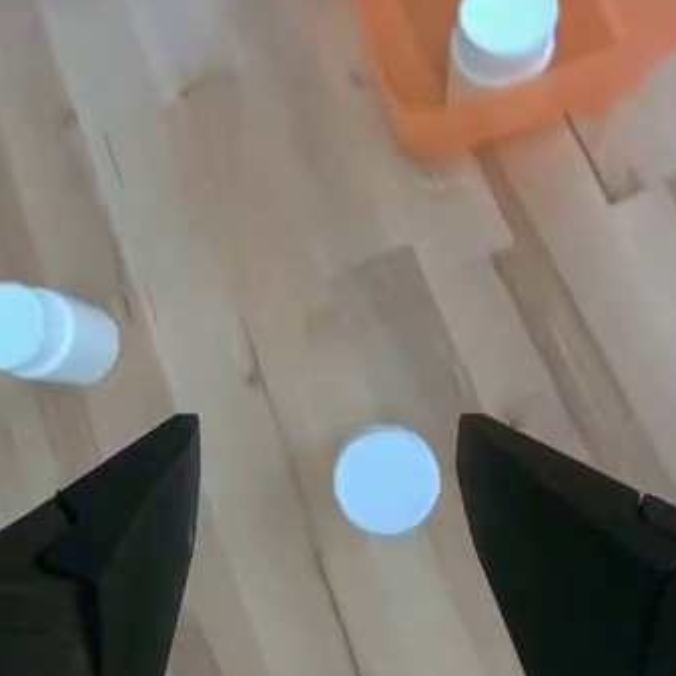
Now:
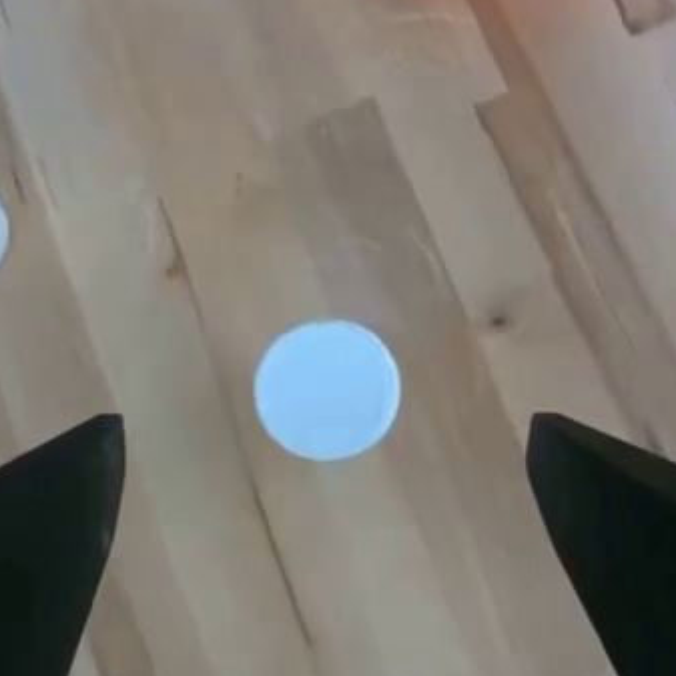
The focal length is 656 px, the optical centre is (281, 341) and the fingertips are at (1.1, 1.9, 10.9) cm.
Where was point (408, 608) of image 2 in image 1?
[445, 661]
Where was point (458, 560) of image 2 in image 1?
[486, 621]
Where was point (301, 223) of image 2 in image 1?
[356, 343]
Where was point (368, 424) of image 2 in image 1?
[420, 508]
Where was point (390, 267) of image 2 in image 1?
[425, 379]
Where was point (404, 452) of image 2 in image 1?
[441, 532]
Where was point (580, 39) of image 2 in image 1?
[570, 205]
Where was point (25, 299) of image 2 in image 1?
[130, 399]
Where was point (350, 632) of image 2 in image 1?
out of view
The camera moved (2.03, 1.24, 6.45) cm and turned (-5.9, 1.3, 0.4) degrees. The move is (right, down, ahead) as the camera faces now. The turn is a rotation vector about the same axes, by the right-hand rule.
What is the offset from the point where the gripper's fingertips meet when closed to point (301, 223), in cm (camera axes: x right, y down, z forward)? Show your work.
Match in image 1: (356, 343)
Lens distortion: small
With the camera's turn undone = (356, 343) rotated by (5.9, -1.3, -0.4) degrees = (341, 275)
Shift in y = 275 - 223 = 52 px
Pixels from centre = 275 - 341 = -66 px
Depth = (focal length · move down - pixels from centre · move ahead) / shift = (656 · 1.24 - (-66) · 6.45) / 52 = (813.44 - (-425.7)) / 52 = 1239.14 / 52 = 23.8 cm
Right of the camera = (x - centre x) · depth / focal length = (301 - 281) · 23.8 / 656 = 0.7 cm
Down from the camera = (y - centre y) · depth / focal length = (223 - 341) · 23.8 / 656 = -4.3 cm
From the fingertips = (right, down, depth) - fingertips = (0.7, -4.3, 23.8) - (1.1, 1.9, 10.9) = (-0.4, -6.2, 12.9) cm
Between the fingers? no
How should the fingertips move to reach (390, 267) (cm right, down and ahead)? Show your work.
Match in image 1: (425, 379)
Lens distortion: small
With the camera's turn undone = (425, 379) rotated by (5.9, -1.3, -0.4) degrees = (409, 310)
Shift in y = 310 - 267 = 43 px
Pixels from centre = 310 - 341 = -31 px
Depth = (focal length · move down - pixels from centre · move ahead) / shift = (656 · 1.24 - (-31) · 6.45) / 43 = (813.44 - (-199.95)) / 43 = 1013.39 / 43 = 23.6 cm
Right of the camera = (x - centre x) · depth / focal length = (390 - 281) · 23.6 / 656 = 3.9 cm
Down from the camera = (y - centre y) · depth / focal length = (267 - 341) · 23.6 / 656 = -2.7 cm
From the fingertips = (right, down, depth) - fingertips = (3.9, -2.7, 23.6) - (1.1, 1.9, 10.9) = (2.8, -4.6, 12.7) cm
Between the fingers? no
